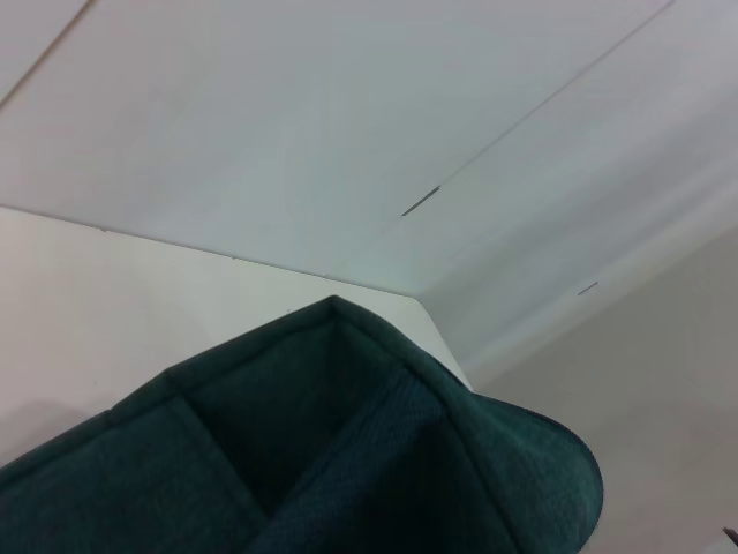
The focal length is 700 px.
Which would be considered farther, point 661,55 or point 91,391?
point 661,55

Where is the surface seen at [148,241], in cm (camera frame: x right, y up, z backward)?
(-14.7, 2.6, -48.8)

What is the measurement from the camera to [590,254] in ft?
3.548

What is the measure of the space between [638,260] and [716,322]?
1.009 feet

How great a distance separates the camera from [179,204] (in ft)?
1.540

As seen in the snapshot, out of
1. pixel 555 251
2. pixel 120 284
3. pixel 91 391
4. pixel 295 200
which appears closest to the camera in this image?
pixel 91 391

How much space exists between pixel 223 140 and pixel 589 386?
1.277 metres

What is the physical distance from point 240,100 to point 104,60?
0.086 meters

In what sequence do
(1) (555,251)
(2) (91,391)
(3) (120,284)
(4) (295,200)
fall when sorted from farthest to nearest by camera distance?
(1) (555,251) > (4) (295,200) > (3) (120,284) > (2) (91,391)

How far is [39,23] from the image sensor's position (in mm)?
306

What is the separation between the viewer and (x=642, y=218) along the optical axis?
1.045 metres

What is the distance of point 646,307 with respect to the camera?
149.7cm

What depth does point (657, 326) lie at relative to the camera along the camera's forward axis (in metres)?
1.489

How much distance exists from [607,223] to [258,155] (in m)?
0.657

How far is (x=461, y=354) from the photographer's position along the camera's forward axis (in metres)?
1.276

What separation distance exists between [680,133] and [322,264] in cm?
44.7

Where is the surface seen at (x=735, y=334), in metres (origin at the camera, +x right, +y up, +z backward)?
(0.751, -0.109, -1.429)

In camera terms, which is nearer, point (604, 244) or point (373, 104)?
point (373, 104)

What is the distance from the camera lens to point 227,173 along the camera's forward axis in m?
0.464

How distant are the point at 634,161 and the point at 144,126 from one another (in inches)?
23.77

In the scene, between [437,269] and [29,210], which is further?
[437,269]

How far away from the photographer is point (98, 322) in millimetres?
399

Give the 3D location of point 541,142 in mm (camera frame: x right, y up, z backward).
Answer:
(164, 126, -645)
